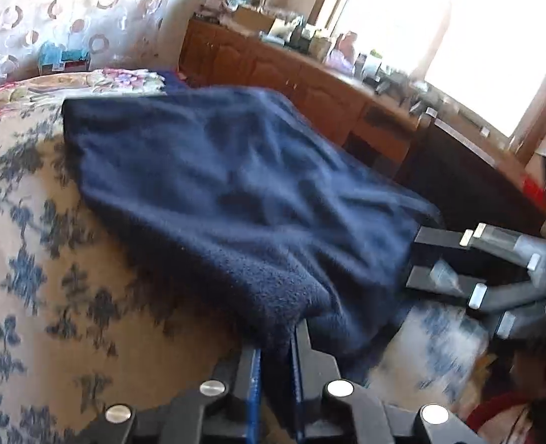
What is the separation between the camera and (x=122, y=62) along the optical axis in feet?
5.492

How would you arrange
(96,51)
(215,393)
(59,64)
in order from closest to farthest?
(215,393)
(59,64)
(96,51)

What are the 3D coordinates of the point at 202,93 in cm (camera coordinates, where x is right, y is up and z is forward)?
(-8.0, 14.7, 32.4)

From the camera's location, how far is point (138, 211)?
7.20 inches

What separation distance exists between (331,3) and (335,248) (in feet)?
6.521

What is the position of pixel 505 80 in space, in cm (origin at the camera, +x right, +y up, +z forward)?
(116.3, 75.6, 110.9)

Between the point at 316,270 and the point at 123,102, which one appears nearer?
the point at 316,270

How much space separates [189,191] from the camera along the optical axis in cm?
21.6

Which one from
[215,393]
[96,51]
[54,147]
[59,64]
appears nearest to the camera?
[215,393]

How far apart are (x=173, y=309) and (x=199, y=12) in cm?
227.4

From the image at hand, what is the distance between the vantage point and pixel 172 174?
0.731ft

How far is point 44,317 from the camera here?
13.2 cm

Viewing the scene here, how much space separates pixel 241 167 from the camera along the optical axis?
257 millimetres

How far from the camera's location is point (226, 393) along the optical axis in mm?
73

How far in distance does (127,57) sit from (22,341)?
212.1 centimetres

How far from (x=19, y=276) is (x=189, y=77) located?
84.82 inches

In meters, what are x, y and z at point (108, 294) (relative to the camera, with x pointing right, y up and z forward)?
(-0.096, -0.040, 0.158)

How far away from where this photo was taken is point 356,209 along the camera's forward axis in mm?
258

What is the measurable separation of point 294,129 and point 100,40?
6.267 ft

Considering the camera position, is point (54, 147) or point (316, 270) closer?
point (316, 270)

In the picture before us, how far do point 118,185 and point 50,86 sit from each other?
1.161 meters

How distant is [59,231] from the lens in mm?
177

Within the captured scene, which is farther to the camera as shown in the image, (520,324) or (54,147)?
(54,147)
